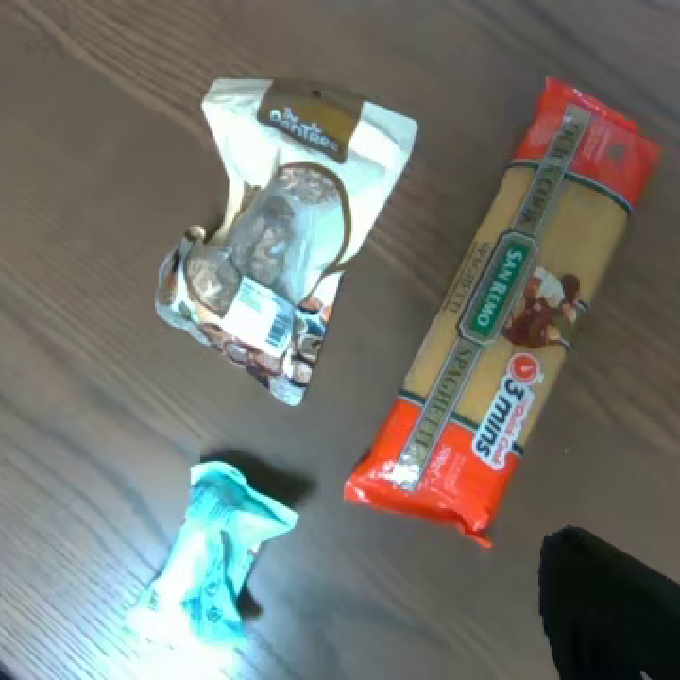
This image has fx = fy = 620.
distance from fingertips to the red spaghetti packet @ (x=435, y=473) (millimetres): 313
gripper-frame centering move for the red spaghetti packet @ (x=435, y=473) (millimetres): right 107; down 171
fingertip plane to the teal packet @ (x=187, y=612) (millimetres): 192
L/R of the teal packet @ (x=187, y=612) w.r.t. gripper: left
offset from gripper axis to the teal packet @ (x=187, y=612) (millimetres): left 47; down 242
